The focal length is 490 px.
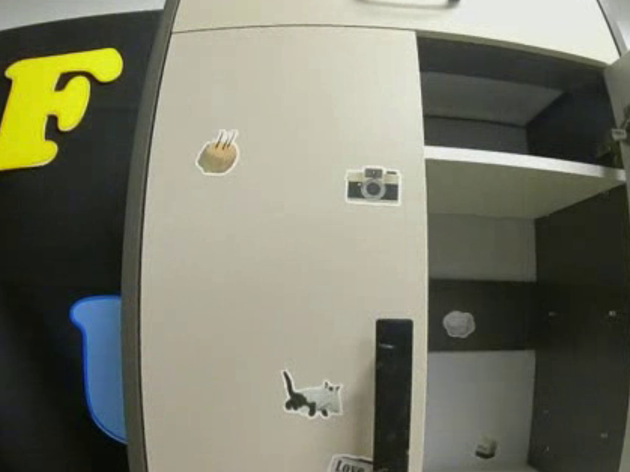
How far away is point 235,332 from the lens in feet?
1.275

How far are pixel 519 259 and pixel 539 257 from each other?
0.033 meters

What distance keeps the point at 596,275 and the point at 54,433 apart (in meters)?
0.916

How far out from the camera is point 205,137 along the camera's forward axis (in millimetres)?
427

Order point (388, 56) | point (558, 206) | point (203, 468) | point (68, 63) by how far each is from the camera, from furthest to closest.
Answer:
point (68, 63)
point (558, 206)
point (388, 56)
point (203, 468)

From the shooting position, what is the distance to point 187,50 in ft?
1.483

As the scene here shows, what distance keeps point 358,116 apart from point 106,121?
24.29 inches

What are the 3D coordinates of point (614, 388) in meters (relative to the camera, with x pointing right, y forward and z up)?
(0.341, 0.443, -0.180)

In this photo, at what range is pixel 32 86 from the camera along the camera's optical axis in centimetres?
83.6

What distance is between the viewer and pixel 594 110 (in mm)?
497

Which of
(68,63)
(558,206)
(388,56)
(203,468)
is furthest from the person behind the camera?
(68,63)

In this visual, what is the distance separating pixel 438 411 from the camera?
65.6cm

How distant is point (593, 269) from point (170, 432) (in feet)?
1.703

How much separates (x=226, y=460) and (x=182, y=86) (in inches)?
15.63

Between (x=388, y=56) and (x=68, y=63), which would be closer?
(x=388, y=56)

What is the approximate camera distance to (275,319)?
0.391 m

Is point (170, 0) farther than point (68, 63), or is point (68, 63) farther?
point (68, 63)

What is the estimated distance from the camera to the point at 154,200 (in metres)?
0.412

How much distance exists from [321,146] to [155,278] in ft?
0.638

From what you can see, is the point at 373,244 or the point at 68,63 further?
the point at 68,63

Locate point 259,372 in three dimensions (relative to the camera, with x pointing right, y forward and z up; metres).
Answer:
(-0.047, 0.382, -0.127)

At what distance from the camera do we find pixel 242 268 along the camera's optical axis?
0.400 metres

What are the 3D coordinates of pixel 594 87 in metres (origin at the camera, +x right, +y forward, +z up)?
(0.331, 0.494, 0.224)
